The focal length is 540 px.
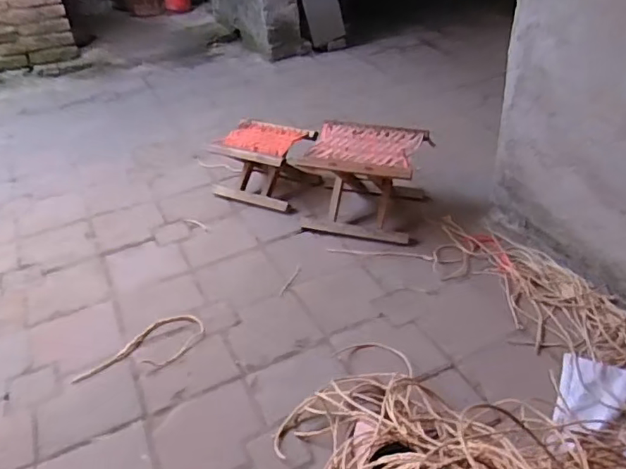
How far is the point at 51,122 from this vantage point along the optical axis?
2471mm

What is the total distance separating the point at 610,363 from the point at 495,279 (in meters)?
0.33

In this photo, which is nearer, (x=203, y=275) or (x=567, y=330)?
(x=567, y=330)

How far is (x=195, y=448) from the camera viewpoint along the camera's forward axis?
102.8 cm

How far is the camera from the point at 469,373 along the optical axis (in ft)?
3.87

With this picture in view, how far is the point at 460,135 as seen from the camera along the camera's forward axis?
2285 mm

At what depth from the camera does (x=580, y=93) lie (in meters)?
1.18

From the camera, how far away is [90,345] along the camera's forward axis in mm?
1284

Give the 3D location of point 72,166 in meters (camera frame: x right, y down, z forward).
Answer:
(-0.893, -0.254, 2.060)

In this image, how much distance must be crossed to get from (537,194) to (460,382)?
1.937 feet

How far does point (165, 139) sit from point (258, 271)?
3.245 feet

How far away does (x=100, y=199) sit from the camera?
1824 mm

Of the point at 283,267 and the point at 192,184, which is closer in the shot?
the point at 283,267

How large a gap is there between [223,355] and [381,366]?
35.0cm

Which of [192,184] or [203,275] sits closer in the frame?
[203,275]

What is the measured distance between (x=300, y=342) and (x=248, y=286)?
27.2 centimetres

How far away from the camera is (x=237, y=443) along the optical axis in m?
1.03

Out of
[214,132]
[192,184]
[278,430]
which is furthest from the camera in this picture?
[214,132]

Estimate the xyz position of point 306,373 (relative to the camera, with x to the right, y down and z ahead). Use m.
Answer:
(-0.014, 0.299, 1.162)

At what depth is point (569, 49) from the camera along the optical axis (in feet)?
3.82

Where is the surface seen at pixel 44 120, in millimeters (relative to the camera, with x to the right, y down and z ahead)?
(-1202, -515, 2487)

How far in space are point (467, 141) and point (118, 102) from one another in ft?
5.36

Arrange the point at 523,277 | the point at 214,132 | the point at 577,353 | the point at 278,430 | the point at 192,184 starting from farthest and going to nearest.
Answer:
the point at 214,132
the point at 192,184
the point at 523,277
the point at 577,353
the point at 278,430
